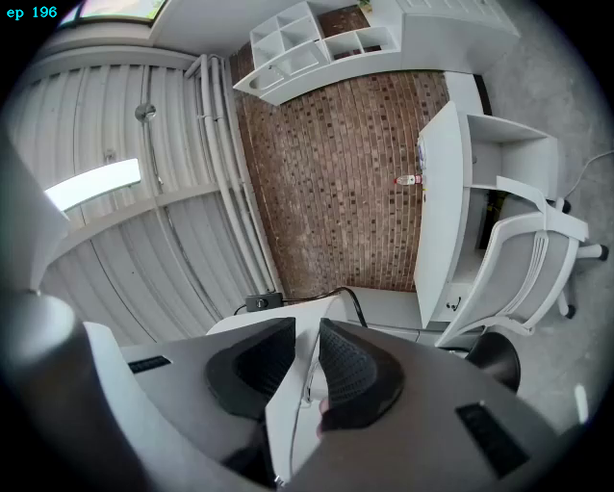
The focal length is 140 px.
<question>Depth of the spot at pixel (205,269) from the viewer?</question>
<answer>about 153cm</answer>
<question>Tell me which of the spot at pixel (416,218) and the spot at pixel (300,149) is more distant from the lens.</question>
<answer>the spot at pixel (300,149)</answer>
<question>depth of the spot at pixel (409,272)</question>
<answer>about 131cm</answer>
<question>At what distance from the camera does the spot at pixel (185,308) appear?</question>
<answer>about 126cm</answer>
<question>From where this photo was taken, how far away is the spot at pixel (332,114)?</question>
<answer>about 101cm</answer>
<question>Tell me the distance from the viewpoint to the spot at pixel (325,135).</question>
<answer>about 112cm</answer>
